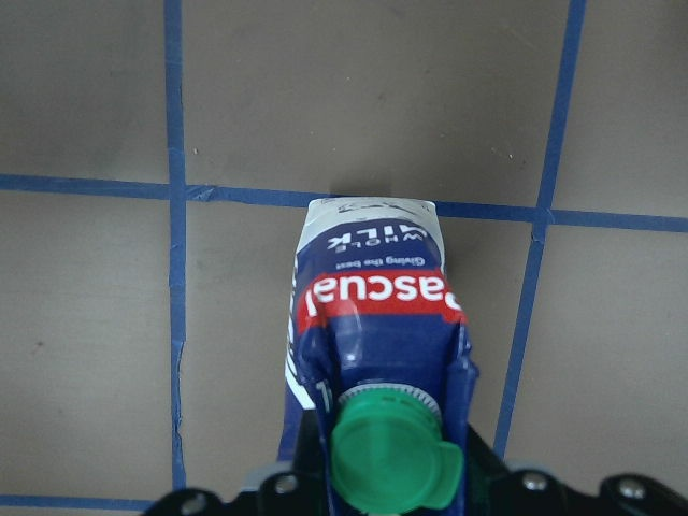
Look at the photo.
Prompt: How far does the camera sit from point (319, 454)? Report lengths in mm.
Response: The range from the camera to point (319, 454) is 132 millimetres.

Prompt: What is the depth value of point (470, 188)? Report lengths in mm.
Response: The distance from the camera to point (470, 188) is 322 millimetres.

Prompt: Depth difference? point (532, 397) vs. point (119, 18). Report lengths in mm.
Response: The depth gap between point (119, 18) and the farther point (532, 397) is 79 millimetres.

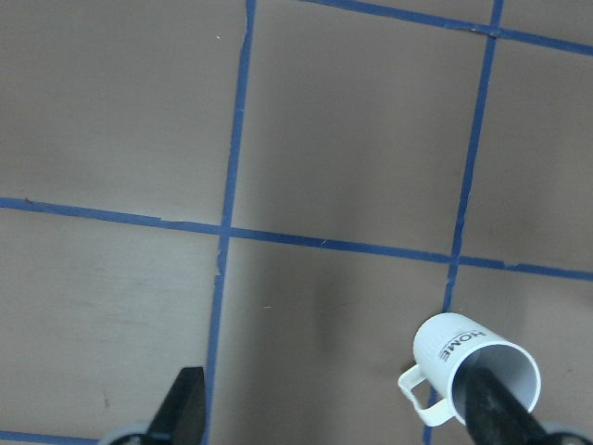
Prompt: How far does the camera sit from point (321, 163)? Report lengths in mm.
Response: The range from the camera to point (321, 163) is 434 millimetres.

Prompt: What is the depth value of point (471, 194)? Report lengths in mm.
Response: The distance from the camera to point (471, 194) is 448 millimetres.

